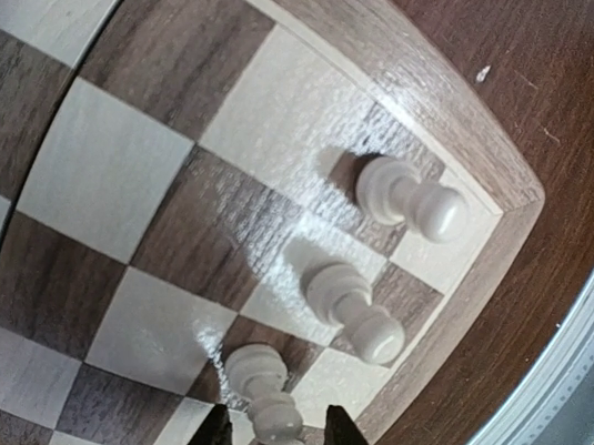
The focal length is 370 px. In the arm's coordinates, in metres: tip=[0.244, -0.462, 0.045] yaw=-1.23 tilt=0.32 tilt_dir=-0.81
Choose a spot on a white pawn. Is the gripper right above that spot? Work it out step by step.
White pawn: at (392, 192)
Going straight down, the gripper lands at: (269, 396)
Error right in the image ≈ 0.025 m
Error up in the image ≈ 0.062 m
Image right, in the arm's axes = (cos(yaw), sin(yaw)) = (cos(-1.23), sin(-1.23)) = (0.334, -0.942)
Image up, in the arm's axes = (-sin(yaw), cos(yaw)) = (0.942, 0.334)
Move = error right * image right + error up * image up = 0.025 * (0.334, -0.942) + 0.062 * (0.942, 0.334) = (0.067, -0.003) m
Goal = tip + move = (0.244, -0.462) + (0.067, -0.003) = (0.311, -0.465) m
Length of the move = sqrt(0.067^2 + (-0.003)^2) = 0.067 m
Lined up (within 0.02 m)? 0.067 >= 0.02, so no
